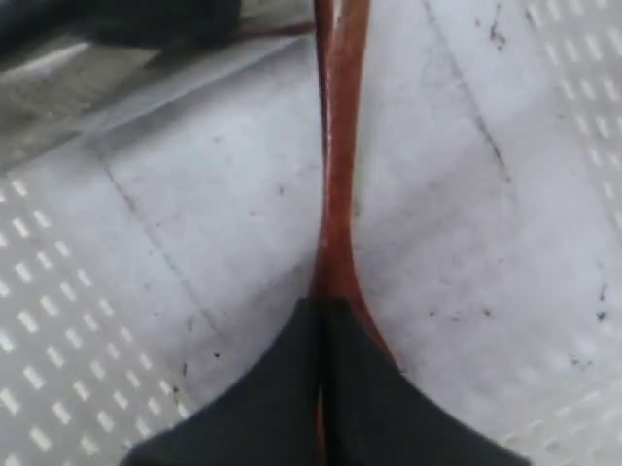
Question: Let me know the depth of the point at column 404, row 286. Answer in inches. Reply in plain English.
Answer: About 5.5 inches from the camera.

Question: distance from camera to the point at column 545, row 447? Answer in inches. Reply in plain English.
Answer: The camera is 6.0 inches from the point at column 545, row 447.

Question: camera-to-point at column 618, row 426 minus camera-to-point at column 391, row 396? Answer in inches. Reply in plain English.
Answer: About 3.0 inches further away.

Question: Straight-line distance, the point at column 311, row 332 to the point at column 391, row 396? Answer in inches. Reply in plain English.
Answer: It comes to 1.1 inches.

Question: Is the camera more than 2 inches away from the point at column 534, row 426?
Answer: yes

